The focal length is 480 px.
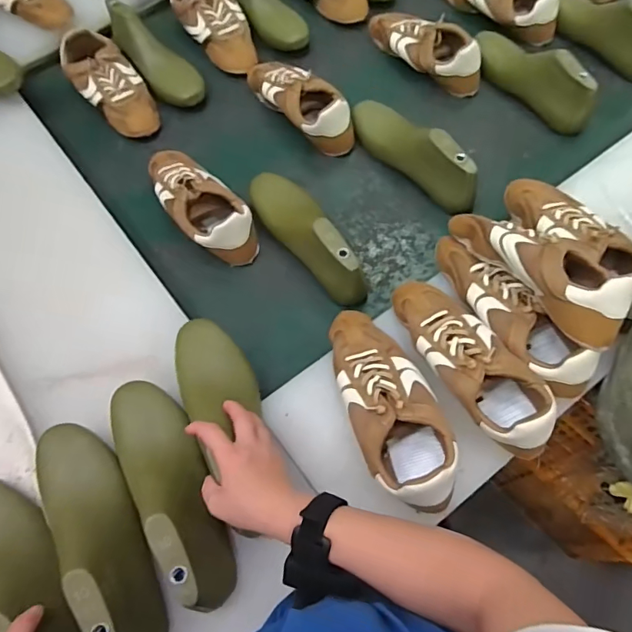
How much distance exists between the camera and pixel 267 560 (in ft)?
1.699

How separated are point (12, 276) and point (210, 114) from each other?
0.451 m

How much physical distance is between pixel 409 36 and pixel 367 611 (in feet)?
3.027

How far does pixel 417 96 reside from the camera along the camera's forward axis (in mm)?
907

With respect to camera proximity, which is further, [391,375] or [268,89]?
[268,89]

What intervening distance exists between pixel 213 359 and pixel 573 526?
0.898 m

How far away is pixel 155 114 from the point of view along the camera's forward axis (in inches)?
34.97

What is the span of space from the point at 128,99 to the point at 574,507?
1139 millimetres

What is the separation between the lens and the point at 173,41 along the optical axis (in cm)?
96.5

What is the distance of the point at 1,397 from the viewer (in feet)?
2.021

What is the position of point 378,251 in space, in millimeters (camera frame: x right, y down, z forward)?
(99, -99, 746)

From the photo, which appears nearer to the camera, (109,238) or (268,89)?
(109,238)

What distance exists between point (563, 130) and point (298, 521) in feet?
2.578

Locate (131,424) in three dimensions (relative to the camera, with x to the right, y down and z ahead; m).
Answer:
(-0.214, 0.128, 0.558)

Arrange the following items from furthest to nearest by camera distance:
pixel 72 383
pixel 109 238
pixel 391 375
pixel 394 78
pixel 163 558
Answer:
pixel 394 78 > pixel 109 238 > pixel 72 383 > pixel 391 375 > pixel 163 558

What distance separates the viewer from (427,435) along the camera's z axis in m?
0.550

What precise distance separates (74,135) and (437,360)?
2.419ft

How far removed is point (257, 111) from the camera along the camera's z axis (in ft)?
2.958

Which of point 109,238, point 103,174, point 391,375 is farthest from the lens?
point 103,174

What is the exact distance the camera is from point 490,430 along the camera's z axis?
19.89 inches

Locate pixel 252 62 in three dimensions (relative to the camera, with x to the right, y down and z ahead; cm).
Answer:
(-12.0, -48.5, 95.4)

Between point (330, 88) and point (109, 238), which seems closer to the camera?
point (109, 238)

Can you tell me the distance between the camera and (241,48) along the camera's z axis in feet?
3.104
